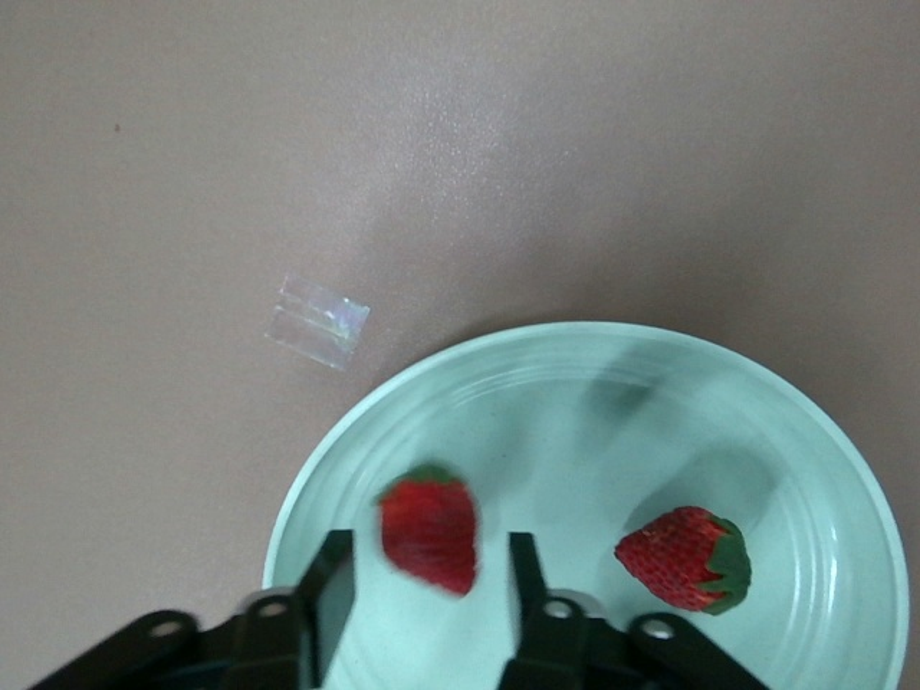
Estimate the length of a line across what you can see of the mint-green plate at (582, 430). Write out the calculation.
Real size ≈ 17.7 cm
Endpoints: (283, 506), (887, 506)
Apparent size = 887 - 283 = 604 px
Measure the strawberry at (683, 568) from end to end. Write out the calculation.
Real size ≈ 3.2 cm
Endpoints: (650, 588), (740, 535)
Apparent size = √((740 - 650)² + (588 - 535)²) = 104 px
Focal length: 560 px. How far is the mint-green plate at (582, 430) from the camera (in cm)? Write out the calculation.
Depth = focal length × real size / apparent size = 560 × 17.7 / 604 = 16.4 cm
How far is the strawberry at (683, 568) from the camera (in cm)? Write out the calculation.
Depth = focal length × real size / apparent size = 560 × 3.2 / 104 = 17.2 cm
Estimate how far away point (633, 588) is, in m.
0.19
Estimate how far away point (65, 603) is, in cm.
20.7
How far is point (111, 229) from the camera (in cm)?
18.1
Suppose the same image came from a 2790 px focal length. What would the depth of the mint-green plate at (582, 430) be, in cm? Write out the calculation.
Depth = focal length × real size / apparent size = 2790 × 17.7 / 604 = 81.8 cm
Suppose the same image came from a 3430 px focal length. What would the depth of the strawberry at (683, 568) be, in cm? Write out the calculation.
Depth = focal length × real size / apparent size = 3430 × 3.2 / 104 = 105.5 cm
